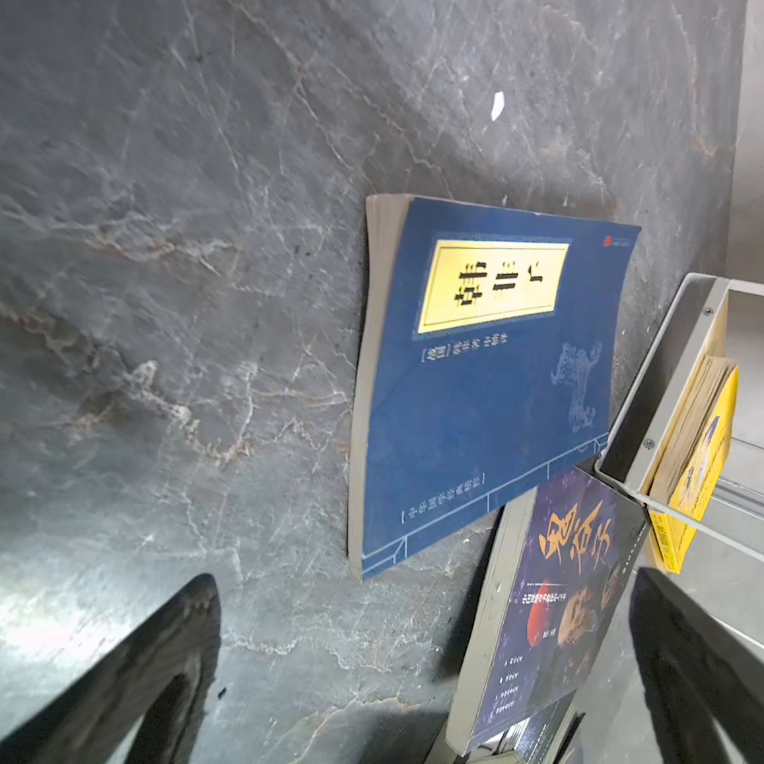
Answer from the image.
how far should the hand go to the side and up or down to be in front of the yellow label @ (492,286)
(Unit: inches) Just the number. Count left and down as positive. Answer: (-1.0, -1.2)
Determine the axial distance between the fingertips and the yellow label @ (492,286). (Unit: inches) Just the number. Answer: 4.1
